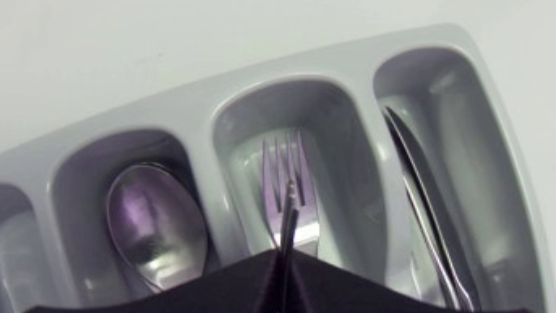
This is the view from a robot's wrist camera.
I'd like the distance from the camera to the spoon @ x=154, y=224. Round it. 15 cm
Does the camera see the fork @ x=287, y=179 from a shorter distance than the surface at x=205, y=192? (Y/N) N
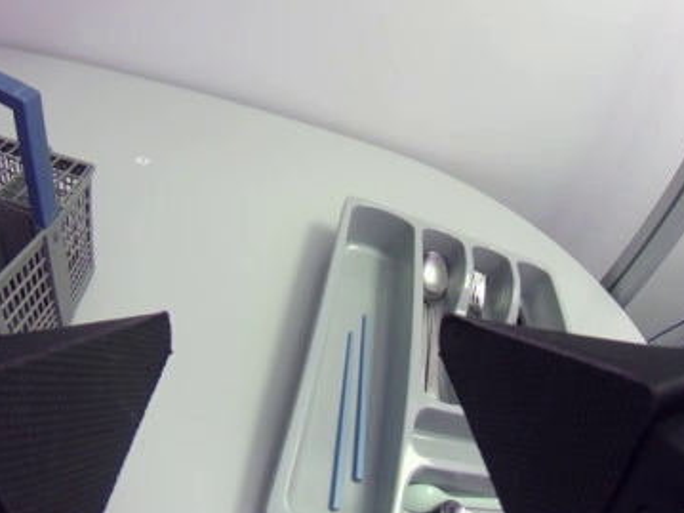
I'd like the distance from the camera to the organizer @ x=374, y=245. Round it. 52 cm
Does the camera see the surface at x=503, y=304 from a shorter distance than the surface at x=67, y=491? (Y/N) N
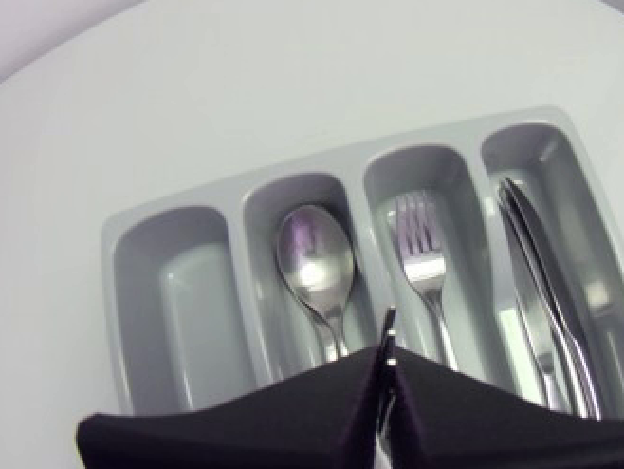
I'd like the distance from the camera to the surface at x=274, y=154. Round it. 30 cm
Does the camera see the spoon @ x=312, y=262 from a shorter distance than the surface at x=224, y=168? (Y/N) Y
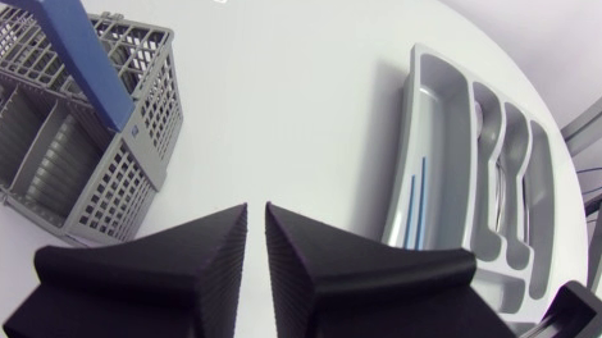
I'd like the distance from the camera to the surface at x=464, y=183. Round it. 28 cm
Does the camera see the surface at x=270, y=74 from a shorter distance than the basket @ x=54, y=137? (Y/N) N
